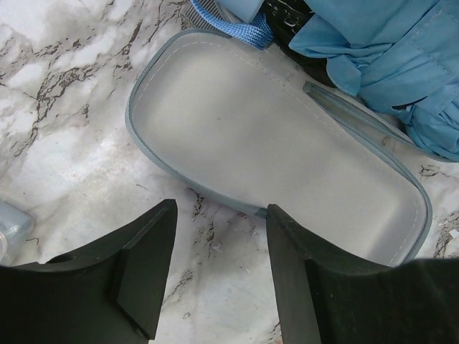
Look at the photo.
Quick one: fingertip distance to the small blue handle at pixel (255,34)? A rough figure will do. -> 9 cm
